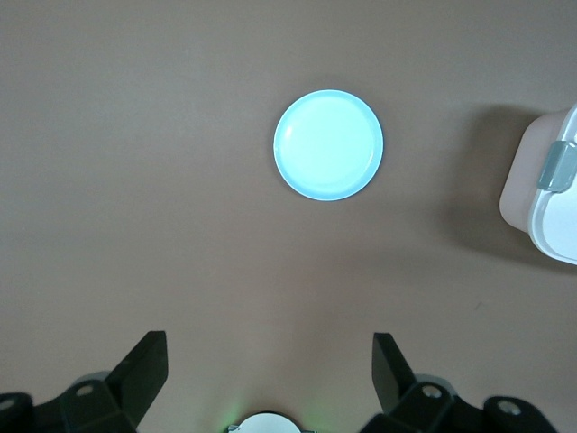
In three-dimensional space, how far apart are pixel (482, 382) and pixel (270, 108)?
66.5 centimeters

From the camera, how far is pixel (468, 409)?
10.5 centimeters

How far away from the viewer does pixel (312, 247) sit?
65.0 centimeters

Give me the direct distance from pixel (102, 346) to pixel (240, 231).
38.4 centimeters

